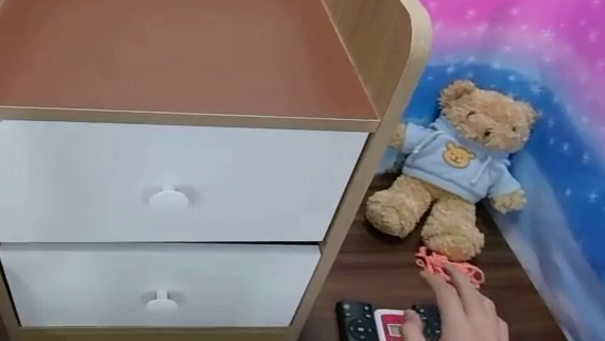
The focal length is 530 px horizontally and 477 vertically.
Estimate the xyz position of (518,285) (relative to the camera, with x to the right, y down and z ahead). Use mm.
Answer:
(293, 174, 823)

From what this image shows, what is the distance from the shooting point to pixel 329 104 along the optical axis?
1.225 feet

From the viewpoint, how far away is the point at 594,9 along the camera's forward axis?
28.44 inches

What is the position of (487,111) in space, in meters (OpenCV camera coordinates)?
(0.261, -0.097, 0.816)

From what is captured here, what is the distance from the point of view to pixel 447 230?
2.589 ft

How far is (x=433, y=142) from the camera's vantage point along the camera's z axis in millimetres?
849

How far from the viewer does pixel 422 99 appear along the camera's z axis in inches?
34.11

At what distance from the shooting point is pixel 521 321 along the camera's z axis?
779mm

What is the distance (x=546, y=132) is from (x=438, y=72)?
0.565ft

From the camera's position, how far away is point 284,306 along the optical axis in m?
0.55

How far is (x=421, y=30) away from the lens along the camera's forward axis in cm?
32.5

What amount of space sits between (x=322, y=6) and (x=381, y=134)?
179 millimetres

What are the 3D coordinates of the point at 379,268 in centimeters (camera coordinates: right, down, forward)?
(10.4, 15.0, 79.4)

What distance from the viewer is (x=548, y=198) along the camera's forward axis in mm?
816
